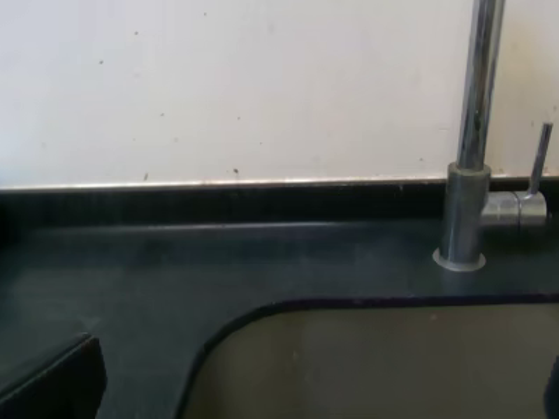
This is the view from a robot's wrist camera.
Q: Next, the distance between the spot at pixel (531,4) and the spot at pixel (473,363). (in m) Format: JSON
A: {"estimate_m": 0.336}
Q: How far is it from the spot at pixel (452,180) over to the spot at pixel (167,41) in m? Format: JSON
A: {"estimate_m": 0.298}
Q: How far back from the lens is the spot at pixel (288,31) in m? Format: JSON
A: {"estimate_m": 0.438}
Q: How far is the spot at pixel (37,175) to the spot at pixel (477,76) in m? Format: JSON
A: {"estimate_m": 0.452}
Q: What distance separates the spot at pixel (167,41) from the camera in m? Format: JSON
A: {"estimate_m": 0.450}
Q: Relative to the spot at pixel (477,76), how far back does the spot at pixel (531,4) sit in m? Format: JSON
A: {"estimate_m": 0.064}
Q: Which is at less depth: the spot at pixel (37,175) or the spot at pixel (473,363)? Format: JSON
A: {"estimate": "spot at pixel (473,363)"}
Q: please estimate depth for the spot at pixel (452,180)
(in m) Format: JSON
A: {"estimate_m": 0.378}
